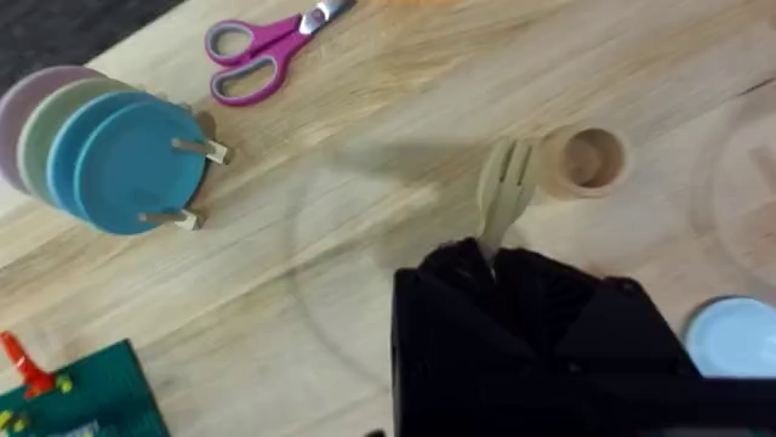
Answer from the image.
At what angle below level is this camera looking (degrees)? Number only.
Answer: 84
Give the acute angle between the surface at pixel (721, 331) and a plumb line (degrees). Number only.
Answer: 89
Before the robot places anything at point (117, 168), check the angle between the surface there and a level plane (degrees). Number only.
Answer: 79
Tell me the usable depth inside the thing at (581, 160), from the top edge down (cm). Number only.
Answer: 4.9
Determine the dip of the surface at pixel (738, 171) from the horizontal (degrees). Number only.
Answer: 0
